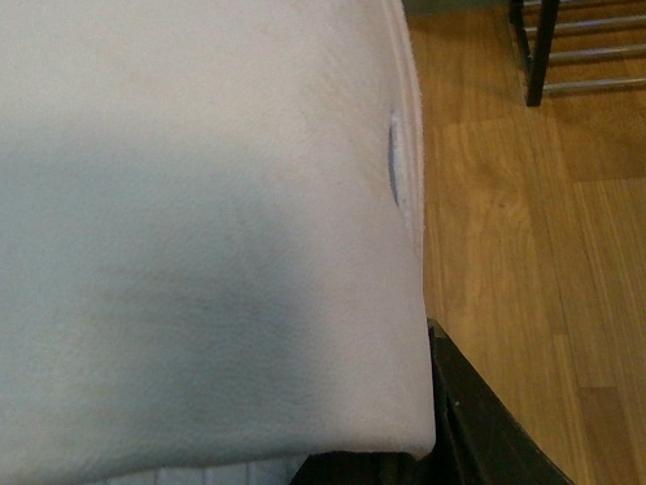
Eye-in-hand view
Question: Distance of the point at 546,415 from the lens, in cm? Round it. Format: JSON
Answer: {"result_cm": 48}

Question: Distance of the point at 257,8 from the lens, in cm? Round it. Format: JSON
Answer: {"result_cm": 7}

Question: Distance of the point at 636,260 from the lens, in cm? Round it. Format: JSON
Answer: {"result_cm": 53}

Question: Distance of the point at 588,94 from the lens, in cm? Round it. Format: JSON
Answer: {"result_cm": 64}

